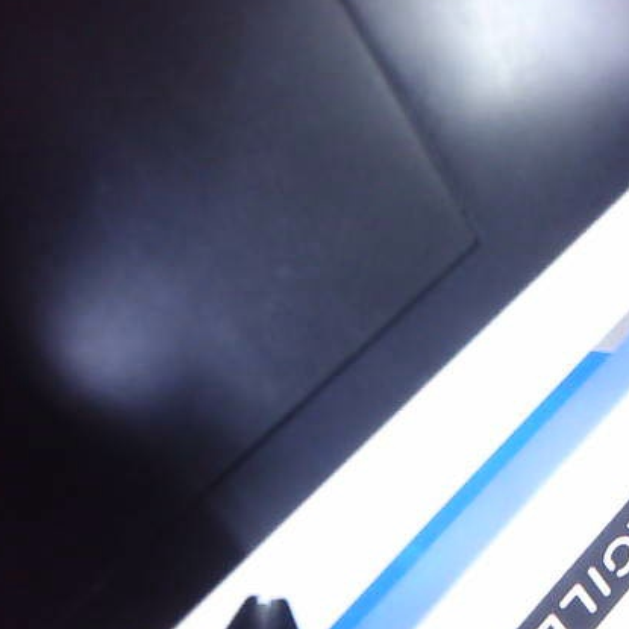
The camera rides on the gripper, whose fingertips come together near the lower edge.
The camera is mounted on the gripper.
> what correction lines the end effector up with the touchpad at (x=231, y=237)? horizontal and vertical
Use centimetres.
0.3 cm to the left, 4.8 cm up
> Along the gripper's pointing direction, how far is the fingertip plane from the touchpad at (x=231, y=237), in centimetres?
1.5 cm
